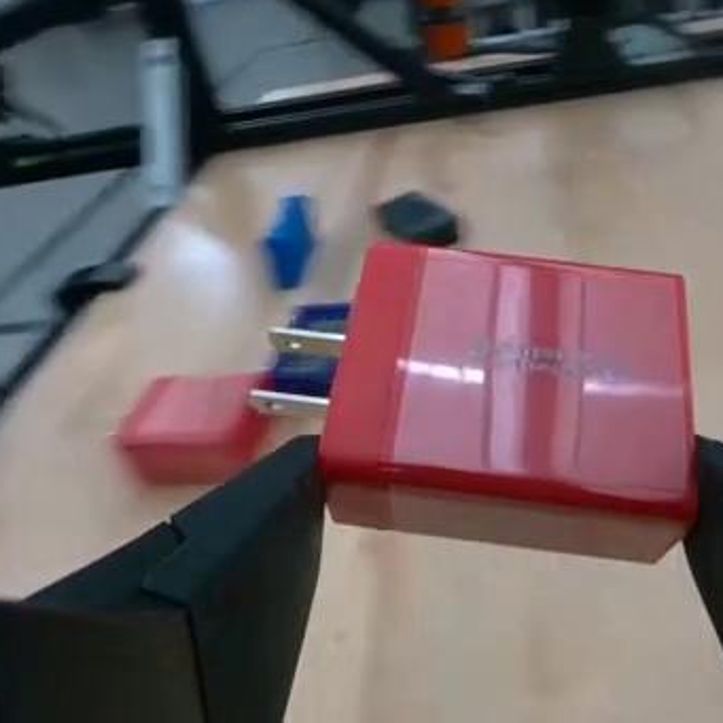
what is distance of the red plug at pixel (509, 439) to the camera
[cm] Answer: 9.7 cm.
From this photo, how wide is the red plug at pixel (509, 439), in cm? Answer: 5.3 cm.
